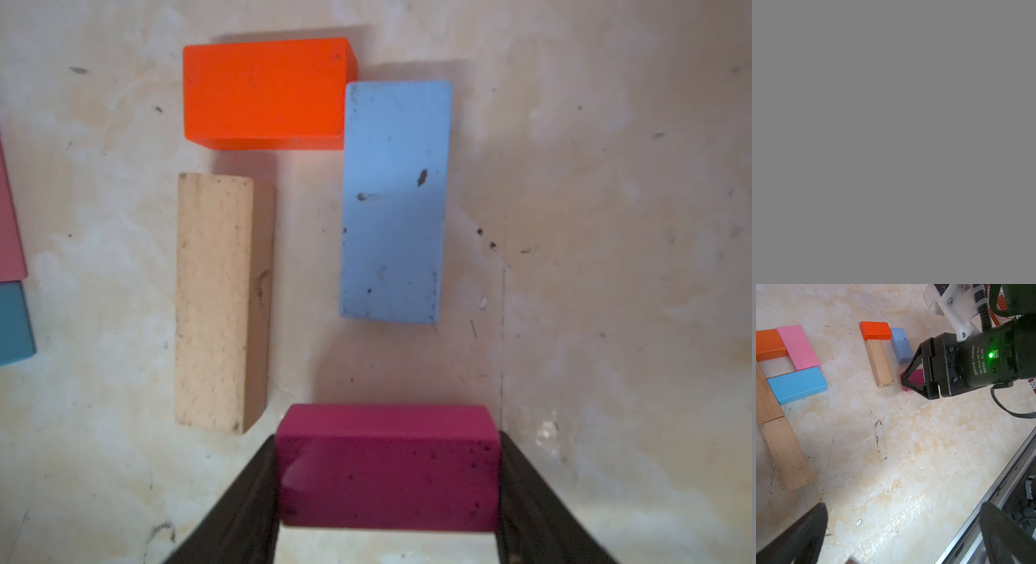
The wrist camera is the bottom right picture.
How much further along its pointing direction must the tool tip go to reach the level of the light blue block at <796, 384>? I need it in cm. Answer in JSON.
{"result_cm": 12.9}
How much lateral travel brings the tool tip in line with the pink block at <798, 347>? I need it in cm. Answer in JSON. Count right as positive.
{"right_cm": -13.7}
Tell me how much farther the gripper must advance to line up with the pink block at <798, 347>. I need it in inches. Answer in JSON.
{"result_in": 6.4}
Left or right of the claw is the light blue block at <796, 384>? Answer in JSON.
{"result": "left"}
